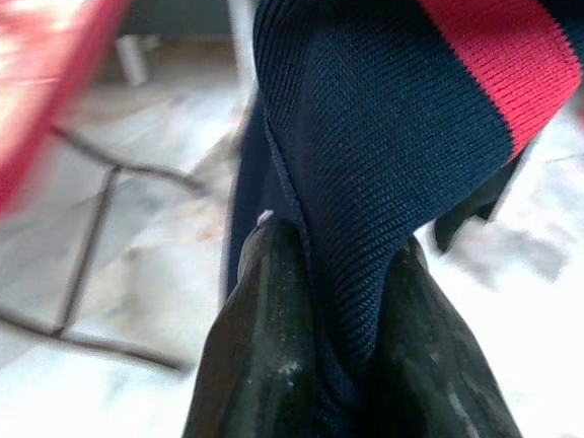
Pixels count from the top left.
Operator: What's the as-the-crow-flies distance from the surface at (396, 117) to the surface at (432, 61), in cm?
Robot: Going straight from the surface at (396, 117) to the surface at (432, 61) covers 1 centimeter.
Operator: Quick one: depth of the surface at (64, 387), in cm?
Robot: The camera is separated from the surface at (64, 387) by 75 centimeters.
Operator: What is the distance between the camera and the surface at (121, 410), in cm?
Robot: The estimated depth of the surface at (121, 410) from the camera is 72 centimeters.
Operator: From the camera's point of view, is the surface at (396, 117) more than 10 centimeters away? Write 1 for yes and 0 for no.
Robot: 0
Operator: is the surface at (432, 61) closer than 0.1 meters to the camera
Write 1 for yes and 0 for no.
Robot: 1
